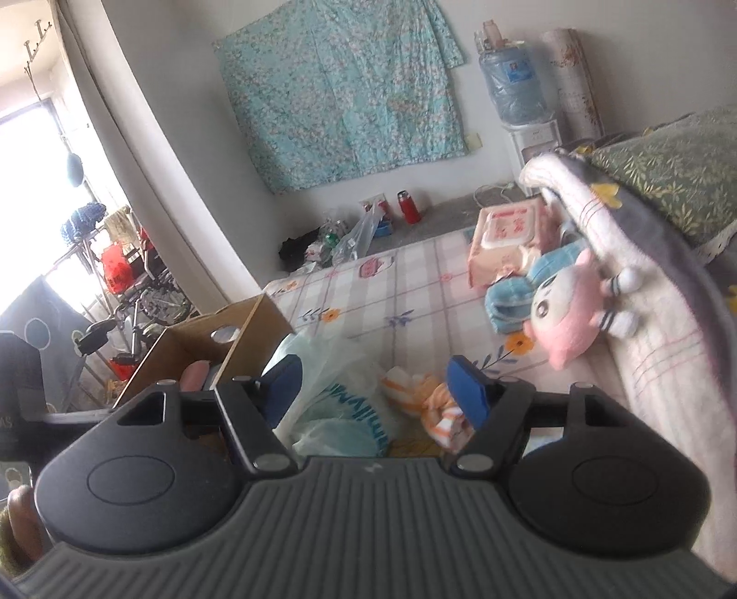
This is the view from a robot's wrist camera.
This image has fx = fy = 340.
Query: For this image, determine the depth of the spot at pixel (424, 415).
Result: Roughly 12.4 inches
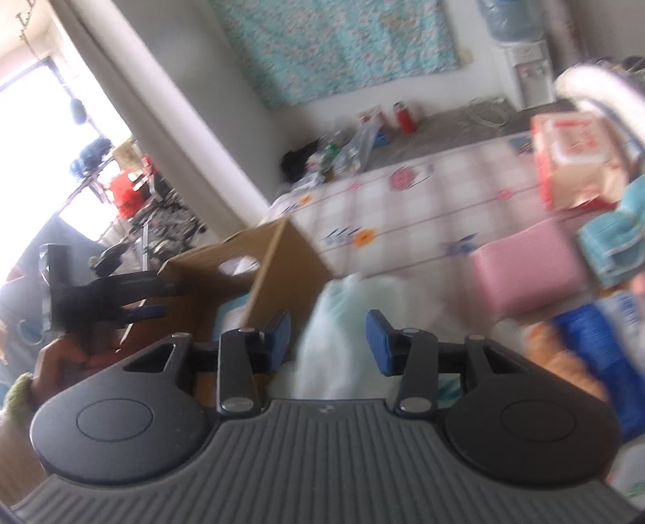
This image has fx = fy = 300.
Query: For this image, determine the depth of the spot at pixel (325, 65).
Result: Roughly 59.7 inches
